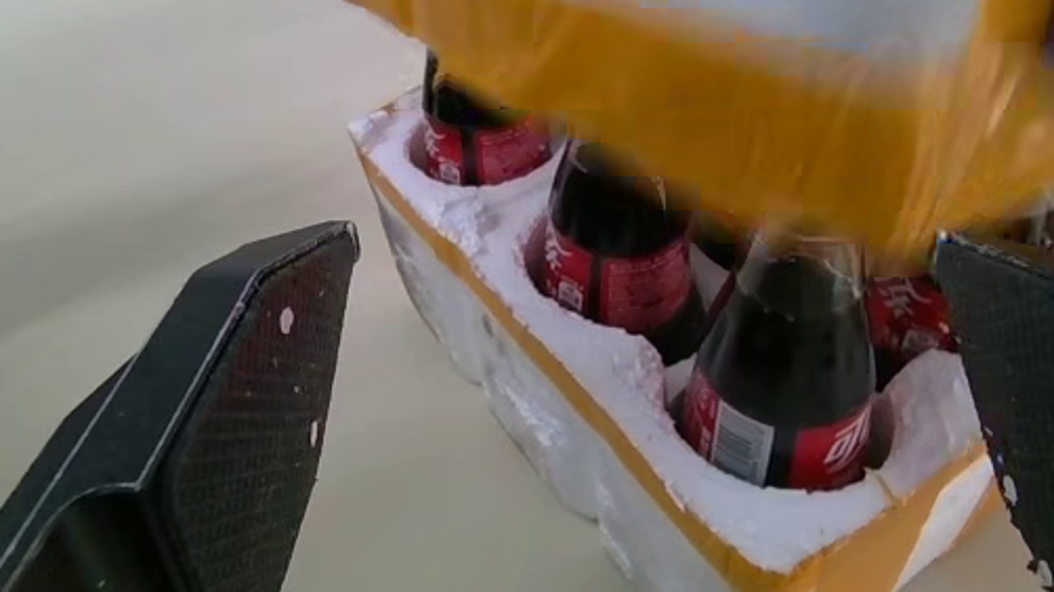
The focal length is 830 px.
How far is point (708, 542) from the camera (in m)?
0.210
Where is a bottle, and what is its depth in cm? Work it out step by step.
Position in the image: (777, 393)
Opposite edges: (701, 350), (874, 372)
Apparent size = sqrt((874 - 701)**2 + (372 - 350)**2) = 174 px
True size ~ 4.4 cm
Depth = focal length * true size / apparent size = 830 * 4.4 / 174 = 21.0 cm
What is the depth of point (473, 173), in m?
0.330
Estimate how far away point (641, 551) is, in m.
0.255
